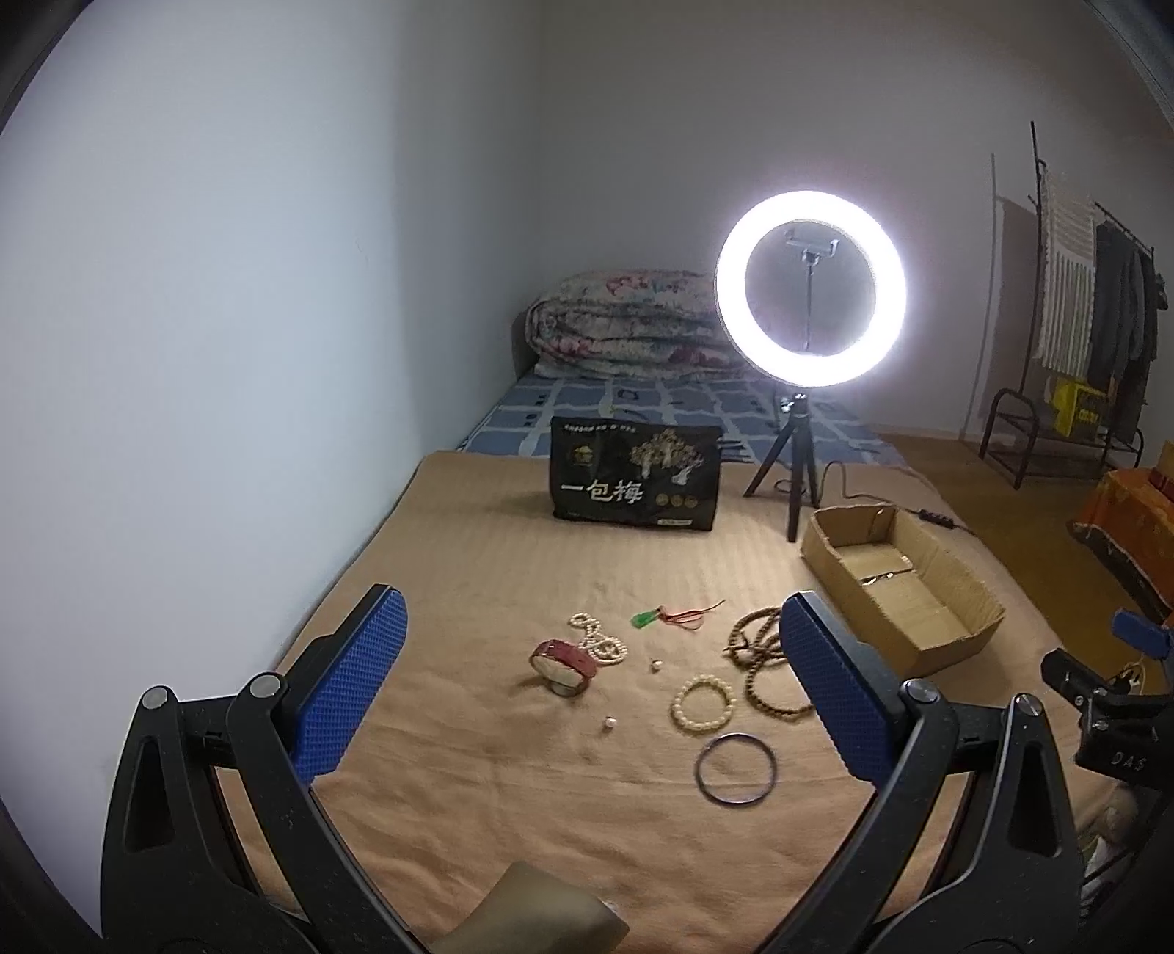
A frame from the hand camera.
Does the width of the black snack bag exceed 30 centimetres?
Nope
From the image, estimate how long the black snack bag really is. In centimetres, please.
23.3 centimetres
Which object, the black snack bag or the tan blanket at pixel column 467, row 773, has more distance to the camera?
The black snack bag
